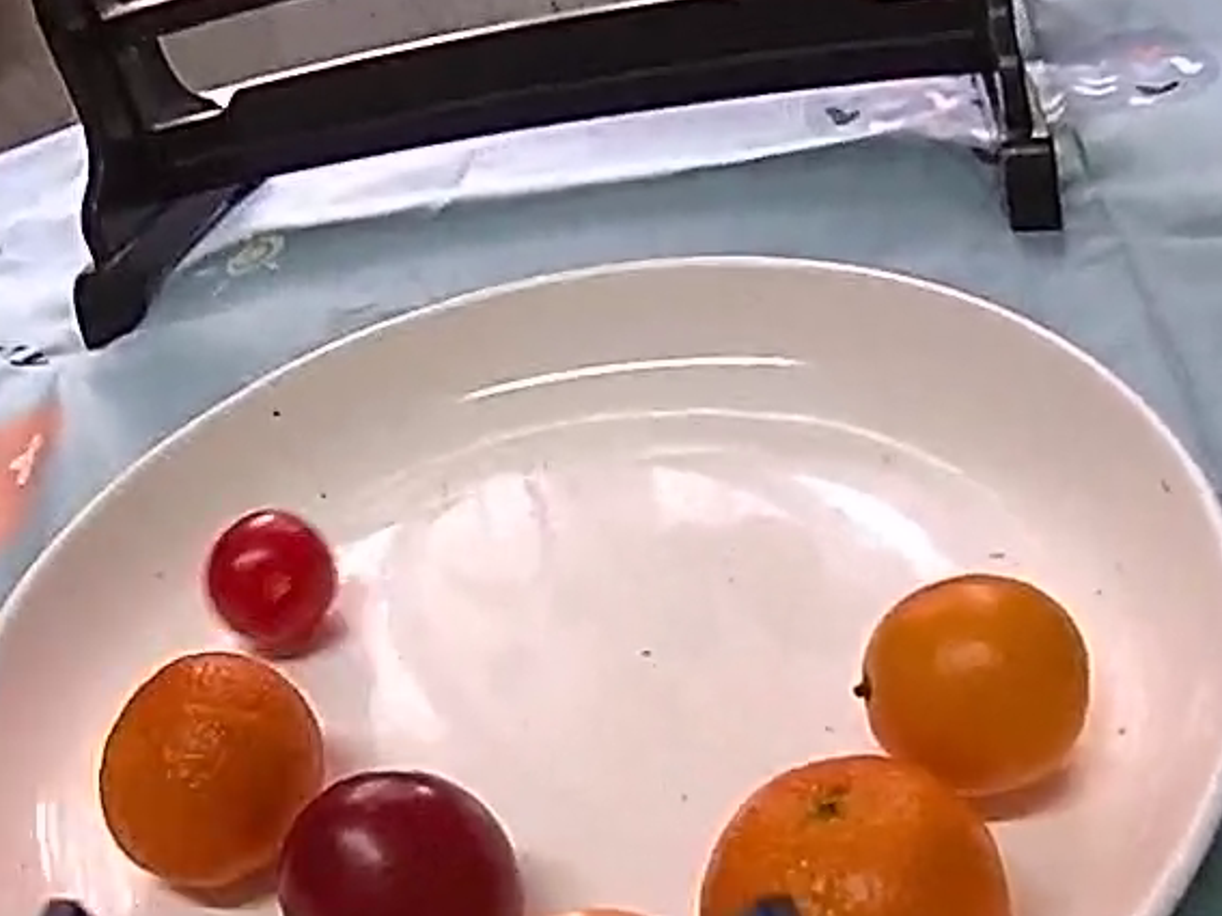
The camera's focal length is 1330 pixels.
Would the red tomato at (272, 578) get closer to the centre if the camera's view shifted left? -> Yes.
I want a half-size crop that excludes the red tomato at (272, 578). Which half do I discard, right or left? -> Left.
